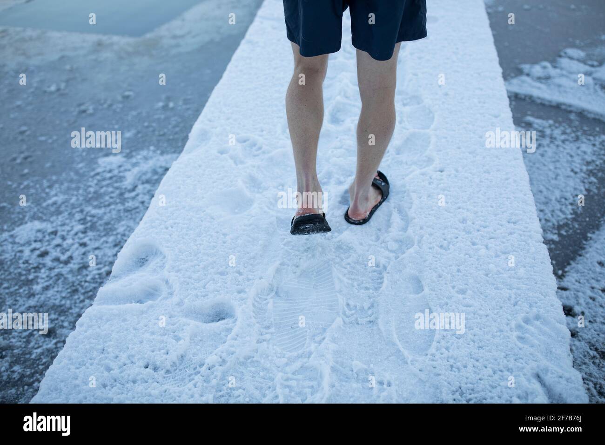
camera to the black flip-flop located at (x=385, y=191) distance pls
Options: 0.78 meters | 1.68 meters
Answer:
1.68 meters
which is nearer, the surface at (x=331, y=117) or the surface at (x=272, y=367)
Options: the surface at (x=331, y=117) | the surface at (x=272, y=367)
Answer:
the surface at (x=272, y=367)
Between the surface at (x=272, y=367) and the black flip-flop located at (x=385, y=191), what's the distance?
Options: 0.66 meters | 0.21 meters | 0.37 meters | 0.11 meters
Answer:
0.66 meters
What distance is the surface at (x=500, y=175) from the camera at?
Options: 8.29 meters | 18.06 meters | 3.81 meters | 1.75 meters
Answer:
1.75 meters
So is the surface at (x=291, y=273) further from the camera than 2 meters, would you say?
Options: Yes | No
Answer:
No
What distance separates the surface at (x=291, y=273) from the surface at (x=500, y=175)?
Options: 0.46 meters | 0.78 meters | 0.27 meters
Answer:
0.78 meters
